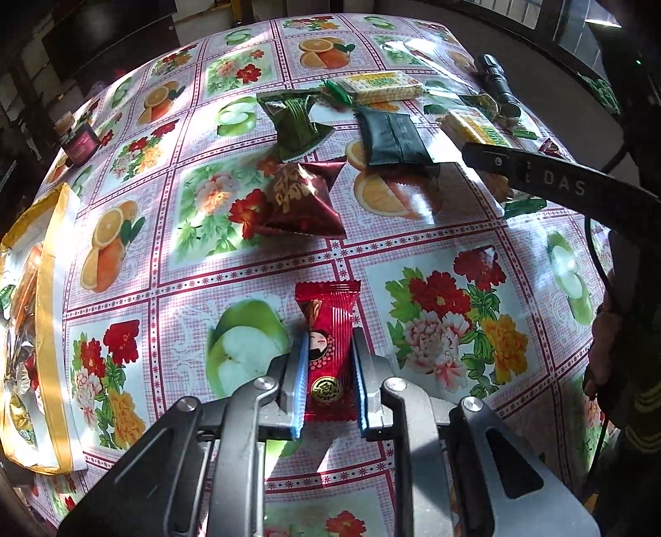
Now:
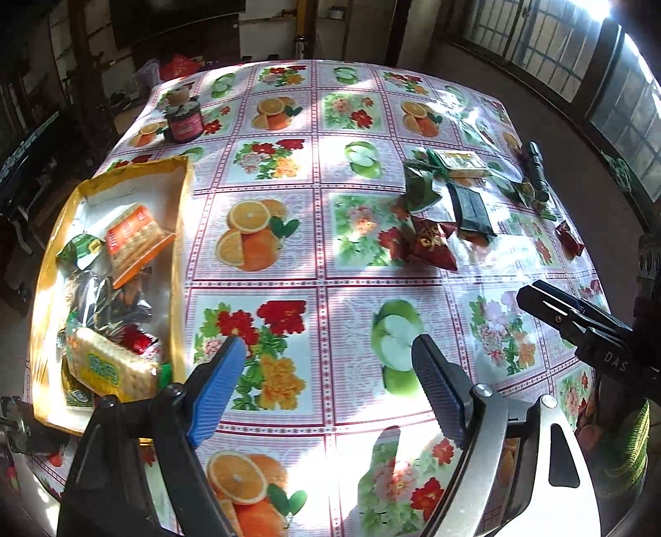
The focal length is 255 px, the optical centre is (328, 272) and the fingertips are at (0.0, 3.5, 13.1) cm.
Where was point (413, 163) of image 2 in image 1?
[278, 95]
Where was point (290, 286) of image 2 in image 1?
[127, 304]
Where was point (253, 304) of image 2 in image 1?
[102, 330]
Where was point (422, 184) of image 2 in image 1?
[290, 118]
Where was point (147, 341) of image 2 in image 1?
[37, 381]
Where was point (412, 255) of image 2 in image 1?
[264, 225]
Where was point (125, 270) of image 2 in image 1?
[17, 315]
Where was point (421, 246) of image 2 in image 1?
[278, 207]
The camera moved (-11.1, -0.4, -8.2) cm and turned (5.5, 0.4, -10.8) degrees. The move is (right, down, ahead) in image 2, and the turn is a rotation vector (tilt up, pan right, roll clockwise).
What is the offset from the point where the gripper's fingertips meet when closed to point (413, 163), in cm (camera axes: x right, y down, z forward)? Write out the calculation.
Match in image 1: (278, 95)
Lens distortion: too large to triangulate
Estimated depth ≈ 25.0 cm
Right of the camera ≈ 9.4 cm
Down from the camera ≈ -12.0 cm
Offset = (right, down, depth) - fingertips = (9.4, -12.0, 25.0) - (0.0, 3.5, 13.1) = (9.4, -15.5, 11.9) cm
Between the fingers? no
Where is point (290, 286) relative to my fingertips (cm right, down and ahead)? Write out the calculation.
Match in image 1: (127, 304)
Lens distortion: too large to triangulate
Estimated depth ≈ 21.5 cm
Right of the camera = (x - centre x) × depth / focal length = (290 - 328) × 21.5 / 255 = -3.2 cm
Down from the camera = (y - centre y) × depth / focal length = (286 - 272) × 21.5 / 255 = 1.2 cm
Offset = (right, down, depth) - fingertips = (-3.2, 1.2, 21.5) - (0.0, 3.5, 13.1) = (-3.2, -2.3, 8.4) cm
Between the fingers? no
